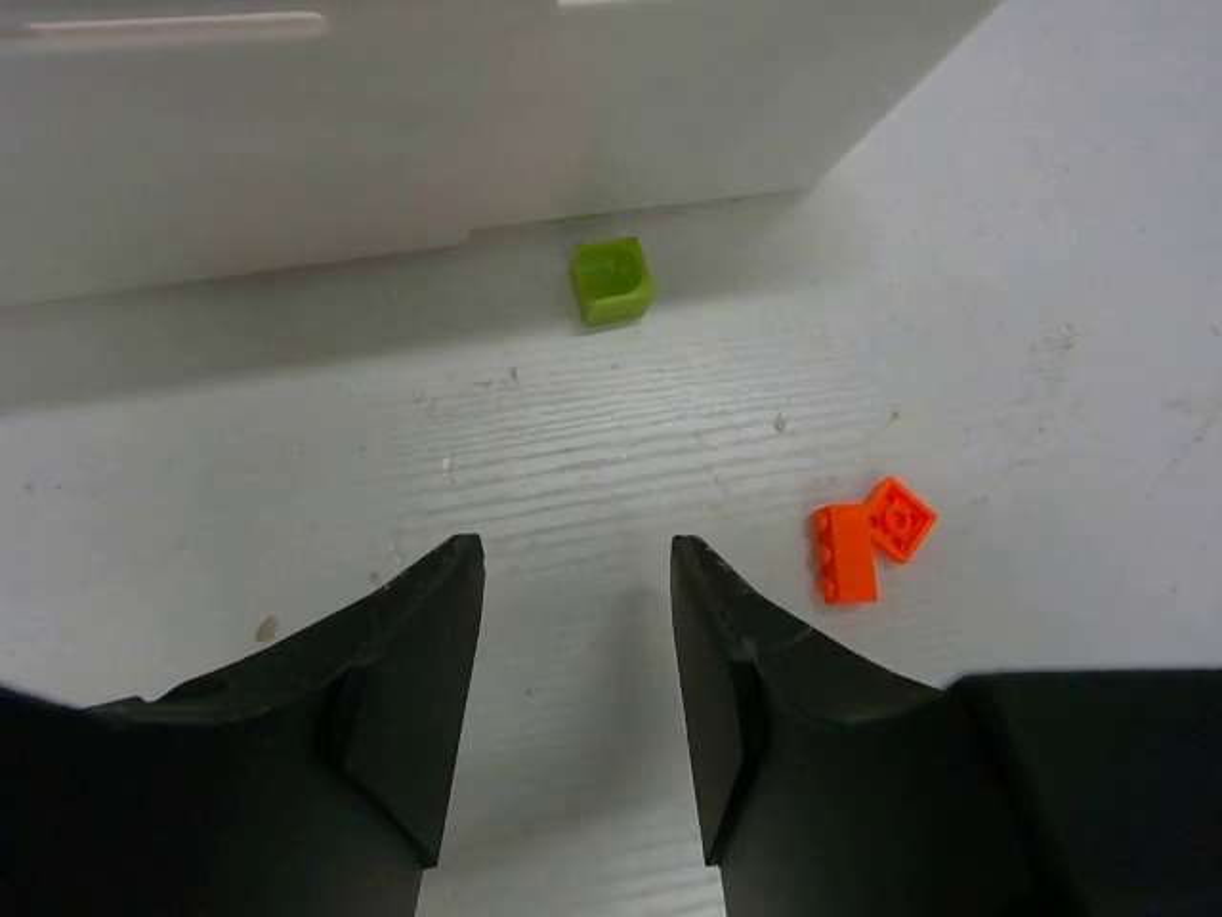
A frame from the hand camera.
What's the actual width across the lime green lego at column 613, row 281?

1.8 centimeters.

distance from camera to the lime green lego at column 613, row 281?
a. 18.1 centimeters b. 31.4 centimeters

a

